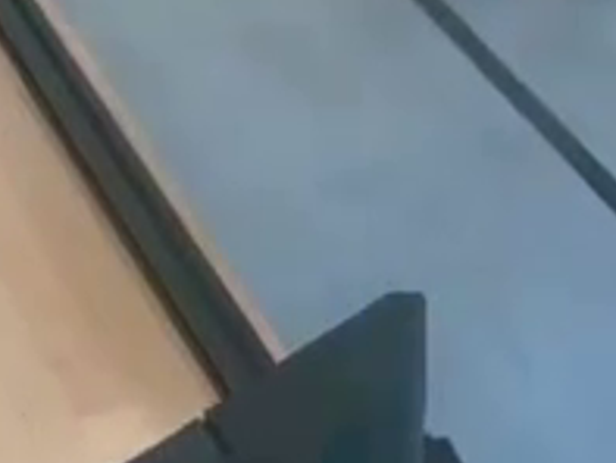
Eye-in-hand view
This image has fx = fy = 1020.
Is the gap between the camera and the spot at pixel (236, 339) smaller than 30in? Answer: yes
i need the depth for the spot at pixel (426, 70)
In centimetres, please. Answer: 202.3cm
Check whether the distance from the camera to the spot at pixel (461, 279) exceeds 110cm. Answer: yes
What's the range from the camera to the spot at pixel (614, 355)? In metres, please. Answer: 1.636m
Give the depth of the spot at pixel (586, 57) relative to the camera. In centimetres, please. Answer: 220.2cm
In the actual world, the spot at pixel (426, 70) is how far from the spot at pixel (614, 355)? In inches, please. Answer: 27.9in
